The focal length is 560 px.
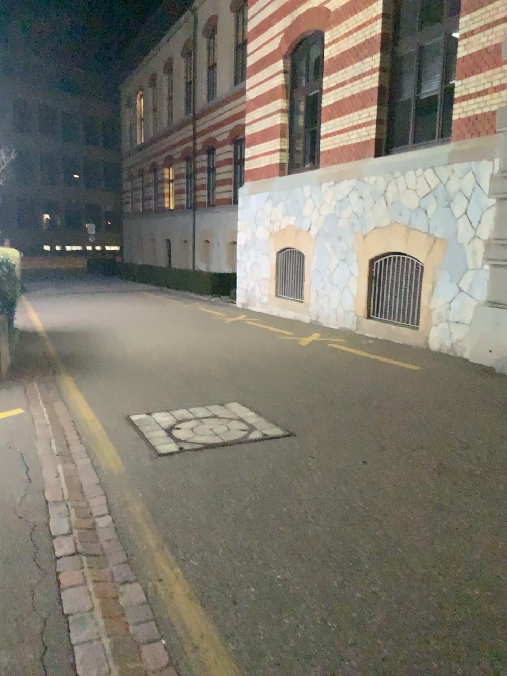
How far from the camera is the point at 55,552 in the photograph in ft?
8.82

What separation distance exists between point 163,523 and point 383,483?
54.7 inches

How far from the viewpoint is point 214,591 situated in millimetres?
2441

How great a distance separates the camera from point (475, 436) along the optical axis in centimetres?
433

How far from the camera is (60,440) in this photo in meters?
4.24

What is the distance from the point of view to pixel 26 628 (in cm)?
214

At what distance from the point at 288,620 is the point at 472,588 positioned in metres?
0.84

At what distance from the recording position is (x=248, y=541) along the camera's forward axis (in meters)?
2.85

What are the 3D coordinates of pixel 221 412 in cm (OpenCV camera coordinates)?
(-27, 72, 499)

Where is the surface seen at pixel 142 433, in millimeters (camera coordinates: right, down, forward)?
(-872, 814, 4469)

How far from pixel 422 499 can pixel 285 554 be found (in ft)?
3.35

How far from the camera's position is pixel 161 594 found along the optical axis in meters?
2.42

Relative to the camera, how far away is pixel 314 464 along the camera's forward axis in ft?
12.6

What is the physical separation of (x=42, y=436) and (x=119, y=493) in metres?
1.26

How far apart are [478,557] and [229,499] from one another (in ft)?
4.51

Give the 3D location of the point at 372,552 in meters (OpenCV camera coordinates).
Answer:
(0.58, 1.08, 2.74)

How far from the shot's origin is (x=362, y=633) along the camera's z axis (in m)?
2.16
